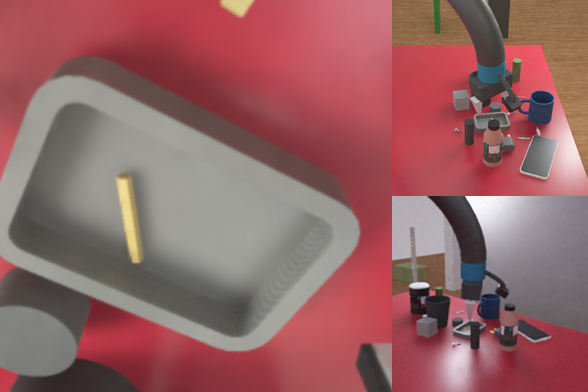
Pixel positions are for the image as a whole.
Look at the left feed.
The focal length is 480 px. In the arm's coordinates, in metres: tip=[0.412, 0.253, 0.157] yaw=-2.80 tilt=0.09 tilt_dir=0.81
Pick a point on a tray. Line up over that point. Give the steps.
Tray: pixel (187, 209)
Where the gripper would land: (188, 194)
Error right in the image ≈ -0.001 m
Error up in the image ≈ -0.005 m
Image right, in the arm's axes = (cos(yaw), sin(yaw)) = (cos(-2.80), sin(-2.80)) = (-0.942, -0.335)
Image up, in the arm's axes = (-sin(yaw), cos(yaw)) = (0.335, -0.942)
Move = error right × image right + error up × image up = -0.001 × (-0.942, -0.335) + (-0.005) × (0.335, -0.942) = (-0.001, 0.005) m
Goal = tip + move = (0.412, 0.253) + (-0.001, 0.005) = (0.411, 0.258) m
Length of the move = √((-0.001)² + 0.005²) = 0.005 m
Lined up before moving (within 0.02 m)? 0.005 < 0.02, so yes
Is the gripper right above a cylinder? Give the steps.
Cylinder: pixel (32, 324)
Where the gripper would land: (188, 194)
Error right in the image ≈ -0.053 m
Error up in the image ≈ -0.044 m
Image right, in the arm's axes = (cos(yaw), sin(yaw)) = (cos(-2.80), sin(-2.80)) = (-0.942, -0.335)
Image up, in the arm's axes = (-sin(yaw), cos(yaw)) = (0.335, -0.942)
Move = error right × image right + error up × image up = -0.053 × (-0.942, -0.335) + (-0.044) × (0.335, -0.942) = (0.035, 0.059) m
Goal = tip + move = (0.412, 0.253) + (0.035, 0.059) = (0.447, 0.312) m
Length of the move = √(0.035² + 0.059²) = 0.069 m
Lined up (within 0.02 m)? 0.069 ≥ 0.02, so no
